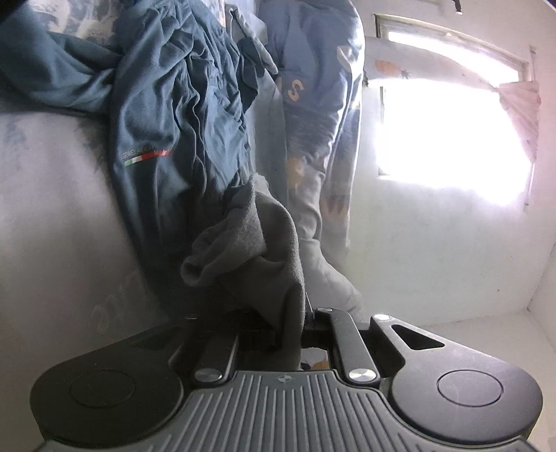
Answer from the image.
How far off is the spot at (430, 230) from whoever took this picture in m? Format: JSON

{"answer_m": 1.353}

Between the spot at (417, 359) and the spot at (469, 185), how far is it in m? Format: JSON

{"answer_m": 1.578}

Does the spot at (469, 185) appear deeper in the image than the spot at (230, 360)? Format: JSON

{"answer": true}

depth from camera for the spot at (152, 176)
I need it in m. Format: JSON

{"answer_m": 0.165}

